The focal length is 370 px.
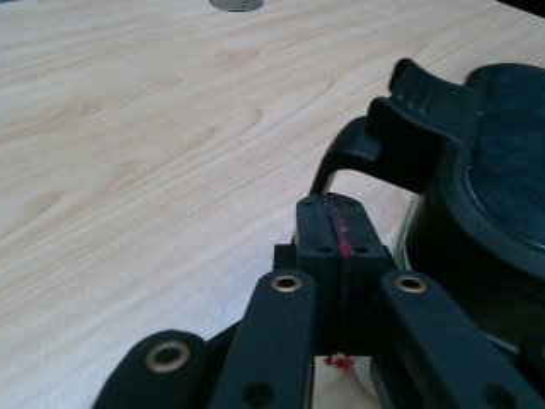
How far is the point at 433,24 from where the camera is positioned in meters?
0.333

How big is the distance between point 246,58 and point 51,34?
14.3 cm

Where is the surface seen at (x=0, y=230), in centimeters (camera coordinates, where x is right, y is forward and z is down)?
(-11.3, 15.8, 1.1)

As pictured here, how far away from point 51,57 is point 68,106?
63mm

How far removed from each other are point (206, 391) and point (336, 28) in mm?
320

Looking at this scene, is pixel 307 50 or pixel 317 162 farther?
pixel 307 50

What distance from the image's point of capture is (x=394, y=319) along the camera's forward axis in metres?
0.063

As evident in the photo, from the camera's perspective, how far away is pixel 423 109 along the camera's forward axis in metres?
0.086

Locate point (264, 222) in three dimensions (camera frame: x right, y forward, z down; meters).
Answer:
(-0.003, 0.167, 0.008)

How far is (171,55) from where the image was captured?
0.864ft

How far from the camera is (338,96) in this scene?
0.791 feet

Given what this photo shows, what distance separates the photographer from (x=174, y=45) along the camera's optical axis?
0.274 metres

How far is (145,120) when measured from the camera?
0.696 feet

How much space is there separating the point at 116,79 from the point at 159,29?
0.249 ft

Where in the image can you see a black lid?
(544, 190)

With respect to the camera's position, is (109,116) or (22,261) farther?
(109,116)

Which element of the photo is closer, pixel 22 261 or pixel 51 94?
pixel 22 261

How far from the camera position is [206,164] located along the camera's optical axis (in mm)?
191
